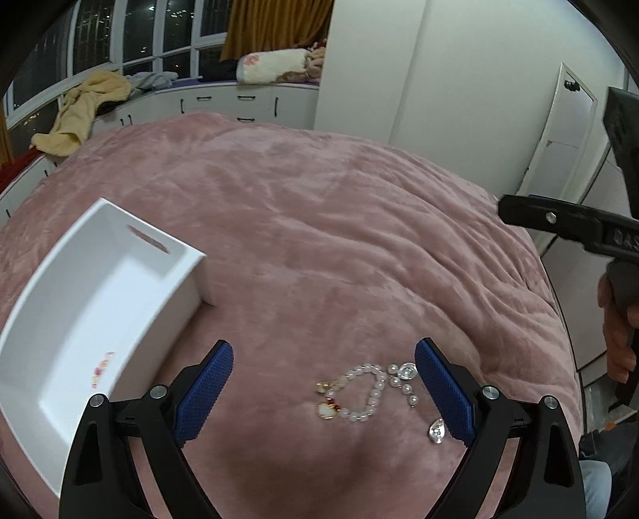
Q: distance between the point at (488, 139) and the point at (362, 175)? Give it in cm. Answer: 105.7
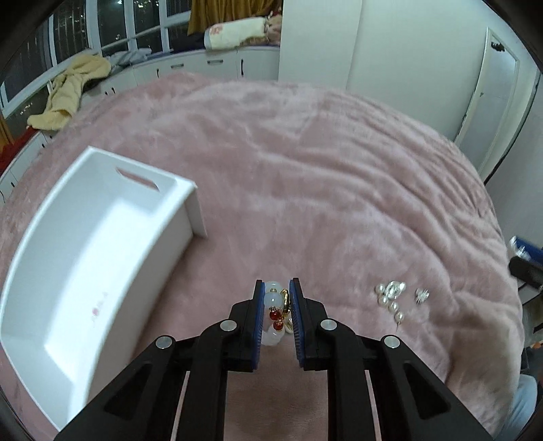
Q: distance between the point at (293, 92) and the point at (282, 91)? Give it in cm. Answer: 3.2
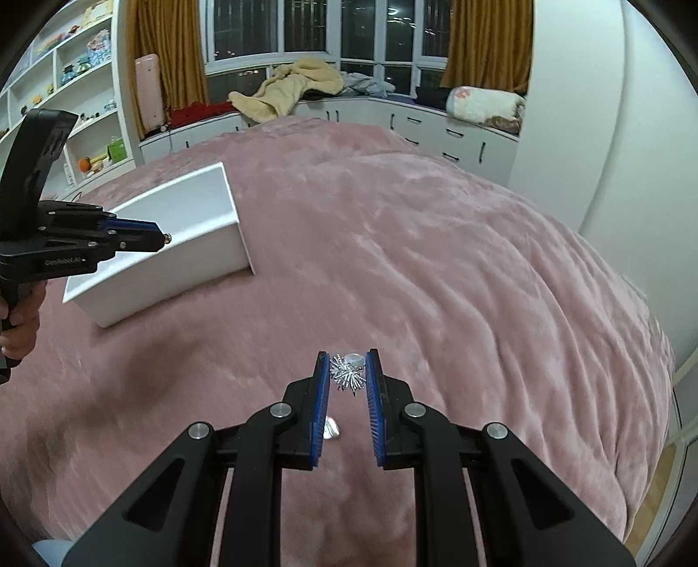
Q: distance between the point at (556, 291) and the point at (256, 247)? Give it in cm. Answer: 45.3
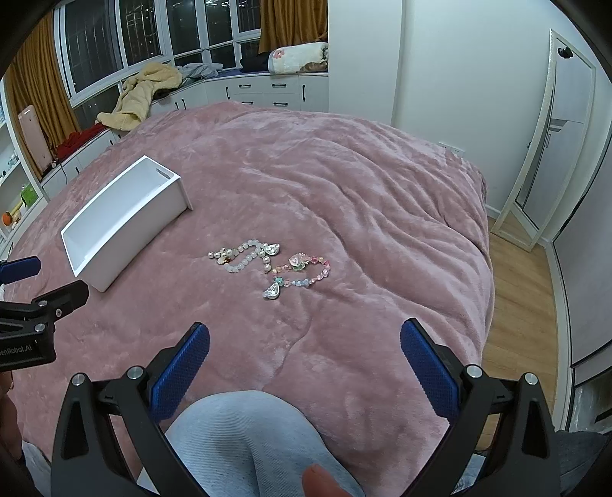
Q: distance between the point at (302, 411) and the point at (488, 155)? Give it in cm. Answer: 150.7
